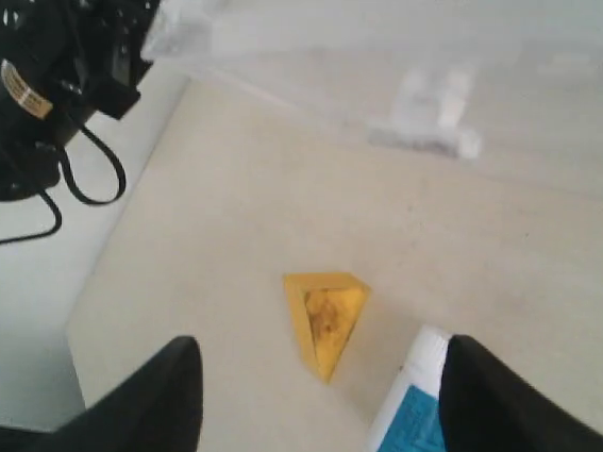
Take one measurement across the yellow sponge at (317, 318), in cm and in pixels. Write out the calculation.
Physical span: about 4.5 cm
Endpoints: (289, 305), (350, 333)
Span in pixels = sqrt((350 - 289)^2 + (333 - 305)^2) = 67 px
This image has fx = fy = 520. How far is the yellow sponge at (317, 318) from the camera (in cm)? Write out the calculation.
Distance from the camera = focal length * physical span / span in pixels = 520 * 4.5 / 67 = 34.9 cm
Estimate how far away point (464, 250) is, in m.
0.294
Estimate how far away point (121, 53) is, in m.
0.268
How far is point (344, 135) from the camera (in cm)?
44.7
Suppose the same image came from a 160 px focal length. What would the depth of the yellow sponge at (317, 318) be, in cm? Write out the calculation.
Distance from the camera = focal length * physical span / span in pixels = 160 * 4.5 / 67 = 10.7 cm
